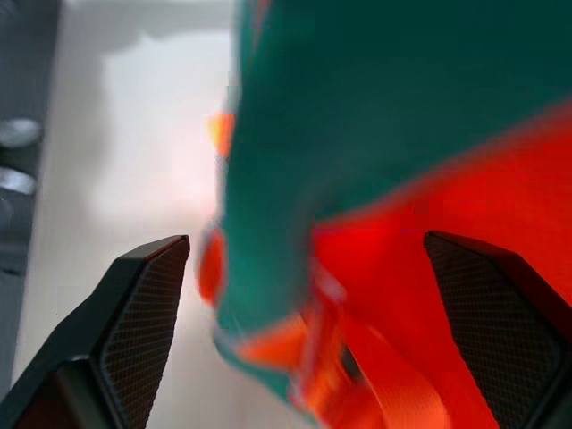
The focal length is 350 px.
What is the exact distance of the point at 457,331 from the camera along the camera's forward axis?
88mm

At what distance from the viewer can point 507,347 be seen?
69mm

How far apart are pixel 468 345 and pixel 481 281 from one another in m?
0.017

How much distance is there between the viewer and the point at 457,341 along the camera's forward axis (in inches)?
3.46

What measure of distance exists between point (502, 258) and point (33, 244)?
23.3cm

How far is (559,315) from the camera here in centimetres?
6.2

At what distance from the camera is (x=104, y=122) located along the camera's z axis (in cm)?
26.9

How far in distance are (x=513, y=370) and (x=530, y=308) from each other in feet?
0.044

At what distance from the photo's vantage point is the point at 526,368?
0.064 metres

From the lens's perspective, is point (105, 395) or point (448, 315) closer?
point (105, 395)

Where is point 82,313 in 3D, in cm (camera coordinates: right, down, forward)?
(-3.6, 1.8, 6.3)

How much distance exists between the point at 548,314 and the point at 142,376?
0.077 m

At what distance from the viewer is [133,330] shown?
0.218 ft

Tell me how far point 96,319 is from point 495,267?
0.078 metres

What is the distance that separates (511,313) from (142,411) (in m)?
0.075

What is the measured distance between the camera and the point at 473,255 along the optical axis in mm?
80

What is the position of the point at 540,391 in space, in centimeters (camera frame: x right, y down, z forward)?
(4.5, 3.1, 6.1)

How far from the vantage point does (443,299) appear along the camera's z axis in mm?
95

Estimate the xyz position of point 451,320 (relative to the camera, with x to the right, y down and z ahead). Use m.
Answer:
(0.044, 0.027, 0.091)

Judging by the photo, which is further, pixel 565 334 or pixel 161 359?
pixel 161 359
